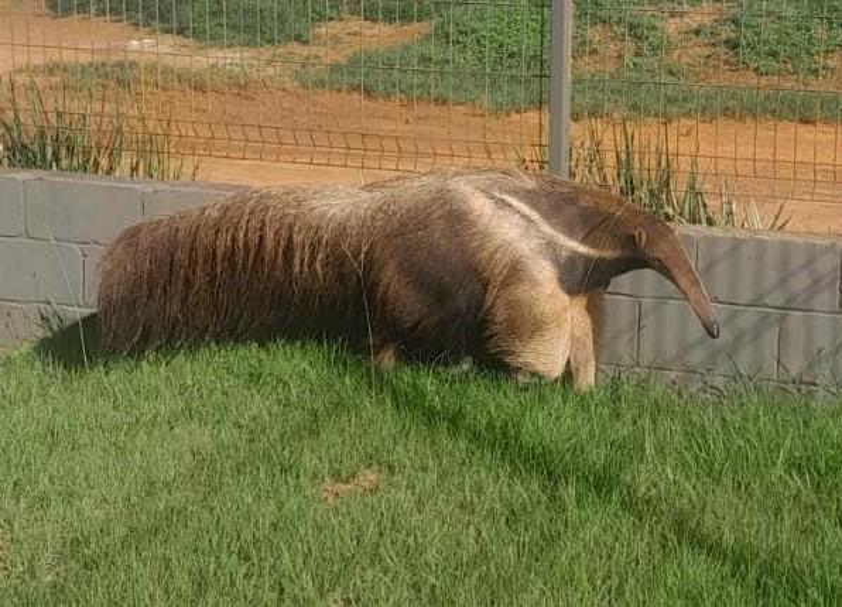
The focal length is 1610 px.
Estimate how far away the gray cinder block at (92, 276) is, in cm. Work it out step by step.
Endpoints: (96, 244), (86, 307)
Physical span ≈ 30.4 cm
Span in the image = √((96 − 86)² + (307 − 244)²) = 64 px
Depth = focal length × physical span / span in the image = 1610 × 30.4 / 64 = 764.8 cm
